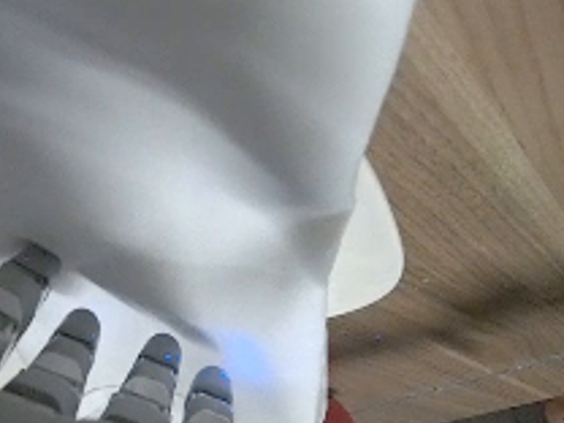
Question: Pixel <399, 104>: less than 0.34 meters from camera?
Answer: yep

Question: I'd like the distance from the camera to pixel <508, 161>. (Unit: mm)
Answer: 243 millimeters

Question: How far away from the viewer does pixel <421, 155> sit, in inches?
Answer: 8.8 inches

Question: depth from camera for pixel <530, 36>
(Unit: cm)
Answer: 18.7 centimeters

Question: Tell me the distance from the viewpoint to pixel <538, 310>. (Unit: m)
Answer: 0.421 meters

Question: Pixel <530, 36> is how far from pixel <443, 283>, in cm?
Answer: 17.2 centimeters

